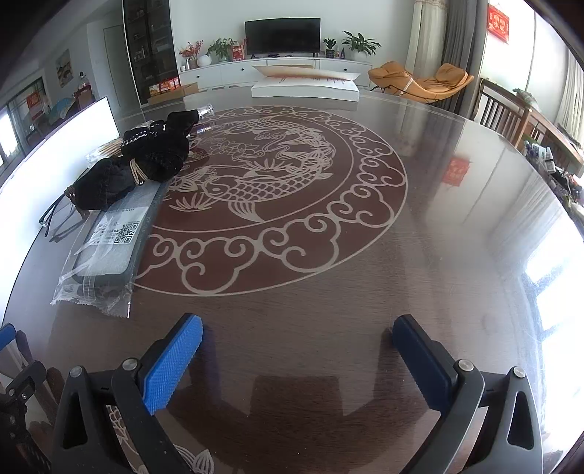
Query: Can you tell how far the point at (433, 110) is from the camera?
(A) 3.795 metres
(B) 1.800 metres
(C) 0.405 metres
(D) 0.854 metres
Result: C
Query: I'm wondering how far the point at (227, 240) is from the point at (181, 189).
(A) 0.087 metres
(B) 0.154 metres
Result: A
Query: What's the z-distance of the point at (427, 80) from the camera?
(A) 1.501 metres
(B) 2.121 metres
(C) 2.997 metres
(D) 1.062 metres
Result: A
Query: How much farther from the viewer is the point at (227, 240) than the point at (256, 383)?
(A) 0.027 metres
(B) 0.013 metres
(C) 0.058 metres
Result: C
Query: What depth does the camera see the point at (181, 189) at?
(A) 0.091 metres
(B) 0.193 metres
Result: B
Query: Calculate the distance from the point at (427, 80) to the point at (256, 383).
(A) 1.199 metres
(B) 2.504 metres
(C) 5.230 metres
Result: B
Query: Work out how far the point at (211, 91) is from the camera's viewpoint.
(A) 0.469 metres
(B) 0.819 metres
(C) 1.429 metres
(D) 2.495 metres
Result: A
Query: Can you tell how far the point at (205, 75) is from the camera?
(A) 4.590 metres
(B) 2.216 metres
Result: B
